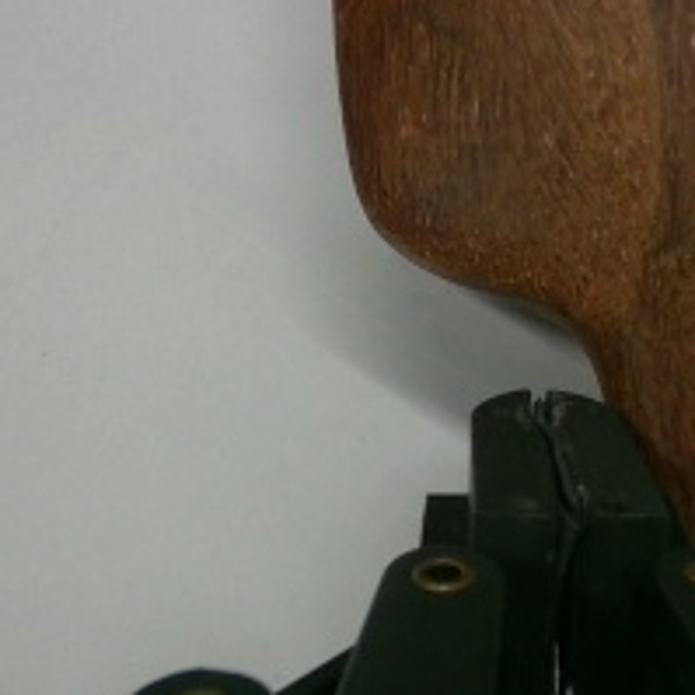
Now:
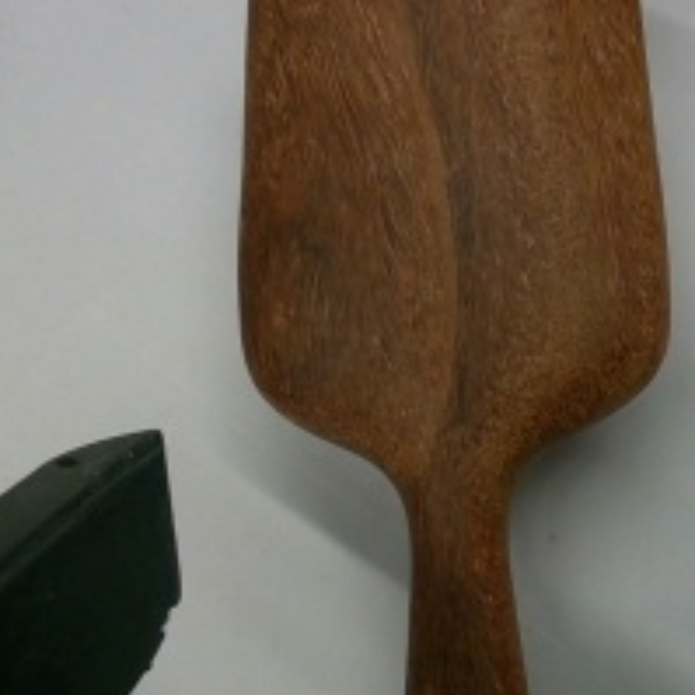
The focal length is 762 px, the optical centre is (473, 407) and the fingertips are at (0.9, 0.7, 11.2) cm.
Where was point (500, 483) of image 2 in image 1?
out of view
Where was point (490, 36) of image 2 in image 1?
out of view
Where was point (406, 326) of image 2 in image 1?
[591, 118]
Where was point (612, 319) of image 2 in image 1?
out of view
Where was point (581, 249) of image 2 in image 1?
out of view
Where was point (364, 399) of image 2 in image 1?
[538, 221]
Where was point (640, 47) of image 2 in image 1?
out of view
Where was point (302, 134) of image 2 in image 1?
out of view
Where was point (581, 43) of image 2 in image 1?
out of view
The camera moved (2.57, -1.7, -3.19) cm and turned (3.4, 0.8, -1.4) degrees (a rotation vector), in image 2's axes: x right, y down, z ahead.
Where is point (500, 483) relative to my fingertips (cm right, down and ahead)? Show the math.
Same point in image 1: out of view, so can't triangulate
Estimated depth: about 12.7 cm
Right of the camera = (x - centre x) * depth / focal length = (500 - 473) * 12.7 / 762 = 0.4 cm
Down from the camera = (y - centre y) * depth / focal length = (483 - 407) * 12.7 / 762 = 1.3 cm
From the fingertips = (right, down, depth) - fingertips = (0.4, 1.3, 12.7) - (0.9, 0.7, 11.2) = (-0.5, 0.6, 1.5) cm
Between the fingers? maybe
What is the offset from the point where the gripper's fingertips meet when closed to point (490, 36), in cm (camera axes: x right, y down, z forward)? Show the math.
Same point in image 1: out of view, so can't triangulate
Estimated depth: about 13.9 cm
Right of the camera = (x - centre x) * depth / focal length = (490 - 473) * 13.9 / 762 = 0.3 cm
Down from the camera = (y - centre y) * depth / focal length = (36 - 407) * 13.9 / 762 = -6.8 cm
From the fingertips = (right, down, depth) - fingertips = (0.3, -6.8, 13.9) - (0.9, 0.7, 11.2) = (-0.6, -7.5, 2.7) cm
Between the fingers? no
